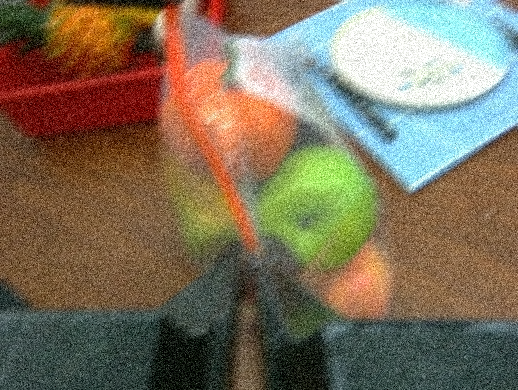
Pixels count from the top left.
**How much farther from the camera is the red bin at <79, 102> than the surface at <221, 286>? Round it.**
33cm.

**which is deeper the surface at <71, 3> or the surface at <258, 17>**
The surface at <258, 17>.

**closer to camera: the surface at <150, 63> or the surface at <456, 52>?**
The surface at <456, 52>.

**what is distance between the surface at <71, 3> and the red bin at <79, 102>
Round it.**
19cm.

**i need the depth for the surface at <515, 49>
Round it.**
46cm.

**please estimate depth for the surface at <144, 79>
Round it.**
40cm.

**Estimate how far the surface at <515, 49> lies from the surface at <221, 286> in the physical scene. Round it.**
52cm.

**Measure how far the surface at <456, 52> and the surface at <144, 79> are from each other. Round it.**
37cm.

